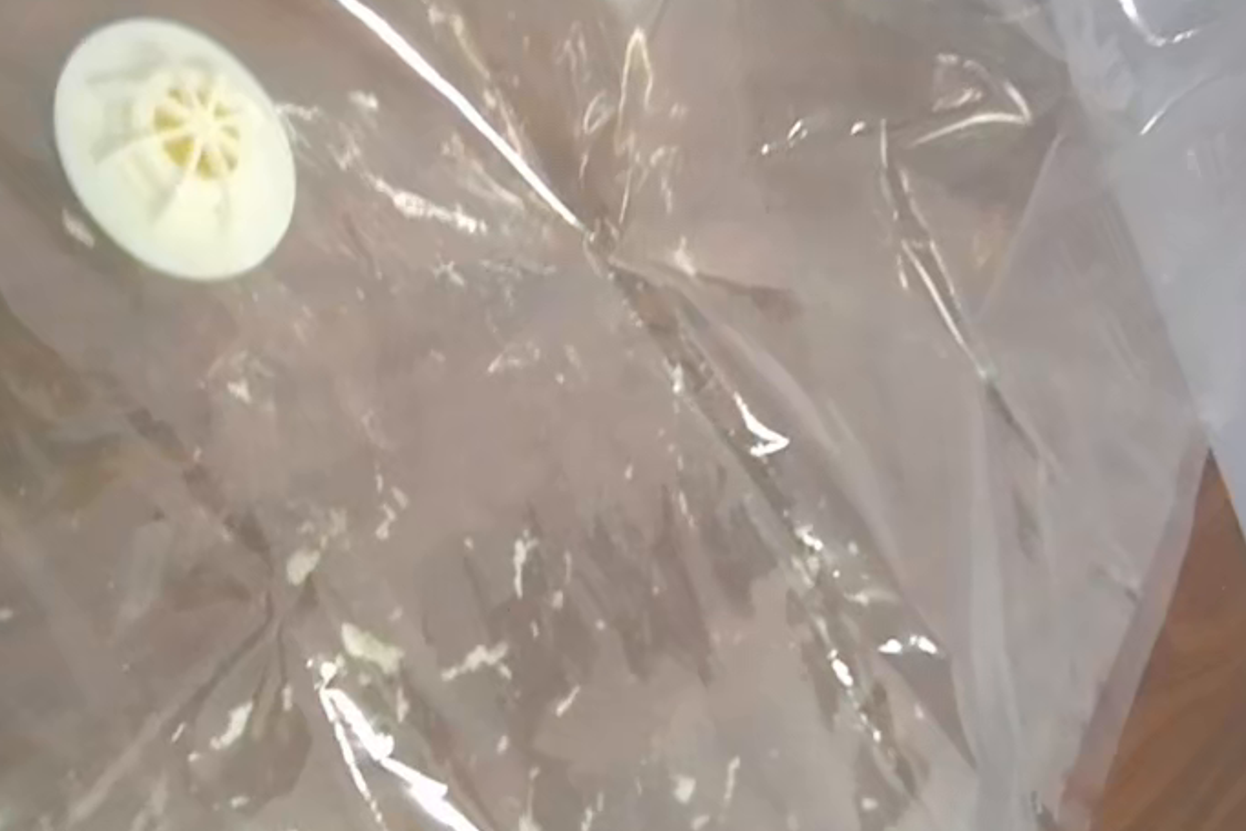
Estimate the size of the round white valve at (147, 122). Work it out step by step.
Physical span ≈ 5.4 cm
Opposite edges: (74, 49), (272, 247)
Span in pixels = √((272 − 74)² + (247 − 49)²) = 280 px
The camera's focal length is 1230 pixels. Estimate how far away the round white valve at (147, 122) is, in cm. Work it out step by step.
Depth = focal length × physical span / span in pixels = 1230 × 5.4 / 280 = 23.7 cm
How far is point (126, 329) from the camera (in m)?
0.235
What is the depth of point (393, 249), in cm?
28.2
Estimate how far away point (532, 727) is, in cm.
27.3
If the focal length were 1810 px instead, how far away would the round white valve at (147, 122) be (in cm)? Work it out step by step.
Depth = focal length × physical span / span in pixels = 1810 × 5.4 / 280 = 34.9 cm
